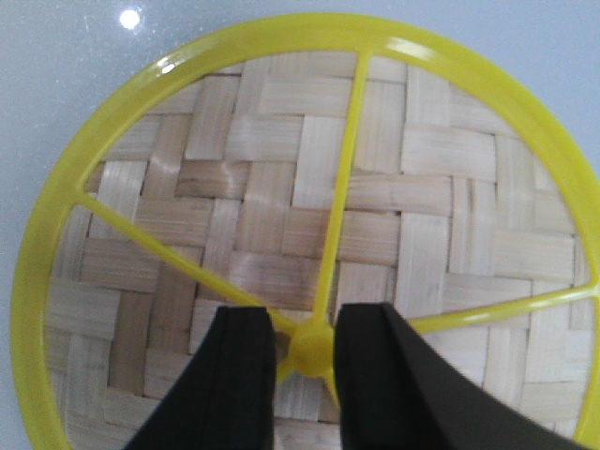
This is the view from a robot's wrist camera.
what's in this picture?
a dark two-fingered gripper is at the middle of a yellow ring with spokes, with a woven, straw-coloured surface behind it and a pale grey surface around it.
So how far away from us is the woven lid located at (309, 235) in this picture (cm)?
About 14.7 centimetres
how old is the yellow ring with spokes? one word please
unknown
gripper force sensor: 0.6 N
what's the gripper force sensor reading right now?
it's reading 0.6 N.
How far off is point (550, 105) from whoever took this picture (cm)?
About 18.5 centimetres
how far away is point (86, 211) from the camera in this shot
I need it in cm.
About 16.2 centimetres
